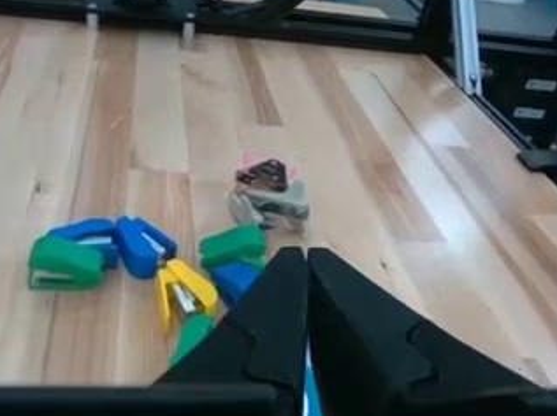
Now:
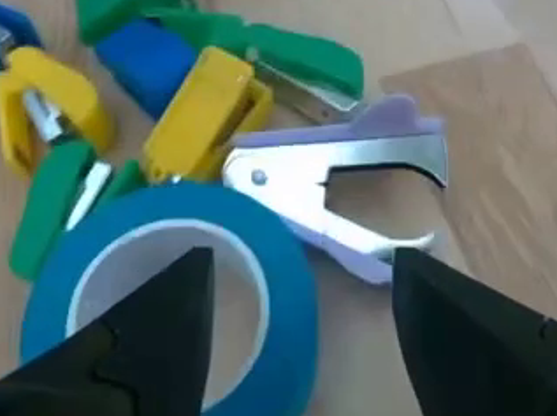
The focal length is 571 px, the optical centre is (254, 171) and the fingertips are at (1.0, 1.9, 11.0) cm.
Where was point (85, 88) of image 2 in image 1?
[211, 290]
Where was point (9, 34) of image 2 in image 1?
[164, 249]
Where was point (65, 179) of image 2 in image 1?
[198, 332]
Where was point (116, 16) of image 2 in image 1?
[227, 257]
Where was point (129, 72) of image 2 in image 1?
[228, 287]
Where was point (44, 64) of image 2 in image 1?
[189, 271]
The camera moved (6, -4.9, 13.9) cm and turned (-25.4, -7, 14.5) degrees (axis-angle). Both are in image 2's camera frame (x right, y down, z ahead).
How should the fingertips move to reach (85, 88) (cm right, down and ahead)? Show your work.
Same point in image 1: (211, 290)
Lens distortion: small
With the camera's turn undone = (211, 290) rotated by (25.4, 7, -14.5) degrees = (280, 33)
Parallax in x = 280 - 85 = 195 px
Pixels from centre = 280 - 254 = 26 px
Depth = (focal length * move right - pixels from centre * move ahead) / parallax = (571 * 6 - 26 * 13.9) / 195 = (3426 - 361.4) / 195 = 3064.6 / 195 = 15.7 cm
Right of the camera = (x - centre x) * depth / focal length = (85 - 254) * 15.7 / 571 = -4.6 cm
Down from the camera = (y - centre y) * depth / focal length = (88 - 171) * 15.7 / 571 = -2.3 cm
From the fingertips = (right, down, depth) - fingertips = (-4.6, -2.3, 15.7) - (1.0, 1.9, 11.0) = (-5.6, -4.2, 4.7) cm
Is that point where the fingertips would close? no
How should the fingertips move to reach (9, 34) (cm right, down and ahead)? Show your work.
Same point in image 1: (164, 249)
Lens distortion: small
With the camera's turn undone = (164, 249) rotated by (25.4, 7, -14.5) degrees = (223, 5)
Parallax in x = 223 - 9 = 214 px
Pixels from centre = 223 - 254 = -31 px
Depth = (focal length * move right - pixels from centre * move ahead) / parallax = (571 * 6 - (-31) * 13.9) / 214 = (3426 - (-430.9)) / 214 = 3856.9 / 214 = 18.0 cm
Right of the camera = (x - centre x) * depth / focal length = (9 - 254) * 18.0 / 571 = -7.7 cm
Down from the camera = (y - centre y) * depth / focal length = (34 - 171) * 18.0 / 571 = -4.3 cm
From the fingertips = (right, down, depth) - fingertips = (-7.7, -4.3, 18.0) - (1.0, 1.9, 11.0) = (-8.7, -6.2, 7.0) cm
Is that point where the fingertips would close? no
